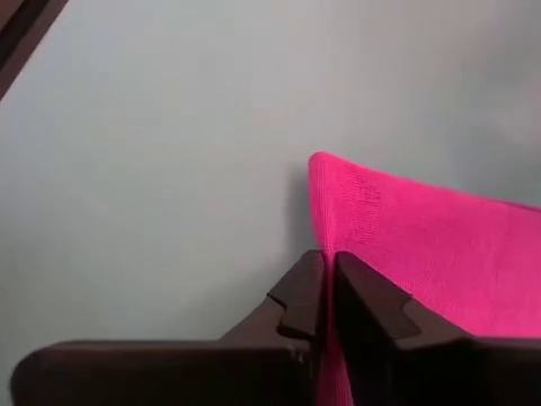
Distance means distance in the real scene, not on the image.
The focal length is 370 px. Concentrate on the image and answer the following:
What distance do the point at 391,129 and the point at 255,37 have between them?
0.223 ft

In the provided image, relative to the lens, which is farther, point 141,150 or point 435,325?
point 141,150

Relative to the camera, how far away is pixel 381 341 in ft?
0.197

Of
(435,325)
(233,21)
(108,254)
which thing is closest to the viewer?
(435,325)

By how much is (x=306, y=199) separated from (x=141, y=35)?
0.266 feet

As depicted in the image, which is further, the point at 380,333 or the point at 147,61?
the point at 147,61

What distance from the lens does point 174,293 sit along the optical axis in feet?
0.342

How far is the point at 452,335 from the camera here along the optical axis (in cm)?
5.7

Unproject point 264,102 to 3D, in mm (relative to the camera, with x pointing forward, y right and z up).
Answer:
(137, -2, 38)

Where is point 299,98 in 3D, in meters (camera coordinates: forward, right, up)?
(0.143, 0.012, 0.041)

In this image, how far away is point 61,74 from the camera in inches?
4.56

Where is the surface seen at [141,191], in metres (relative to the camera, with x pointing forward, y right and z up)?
(0.111, -0.038, 0.004)

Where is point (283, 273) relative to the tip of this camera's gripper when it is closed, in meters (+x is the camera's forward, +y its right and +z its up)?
(0.006, -0.013, -0.003)

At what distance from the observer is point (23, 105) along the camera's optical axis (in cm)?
11.0

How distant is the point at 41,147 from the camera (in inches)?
4.21

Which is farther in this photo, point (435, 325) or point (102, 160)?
point (102, 160)

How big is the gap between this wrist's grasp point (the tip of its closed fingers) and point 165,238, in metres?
0.049

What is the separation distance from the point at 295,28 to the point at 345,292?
0.396 feet

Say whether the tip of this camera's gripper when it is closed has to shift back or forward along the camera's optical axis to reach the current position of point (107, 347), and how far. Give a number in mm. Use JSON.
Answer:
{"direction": "back", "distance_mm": 73}

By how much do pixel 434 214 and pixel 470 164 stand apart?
45 mm

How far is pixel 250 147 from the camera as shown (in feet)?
0.422

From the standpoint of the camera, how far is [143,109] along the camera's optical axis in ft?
0.396

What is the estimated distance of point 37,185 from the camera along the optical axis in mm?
103

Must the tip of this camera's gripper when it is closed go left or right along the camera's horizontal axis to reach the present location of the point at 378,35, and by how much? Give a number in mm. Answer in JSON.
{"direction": "right", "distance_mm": 34}

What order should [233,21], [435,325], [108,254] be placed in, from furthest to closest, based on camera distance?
[233,21], [108,254], [435,325]

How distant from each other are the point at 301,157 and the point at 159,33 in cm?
6.7

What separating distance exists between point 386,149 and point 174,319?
10.4 centimetres
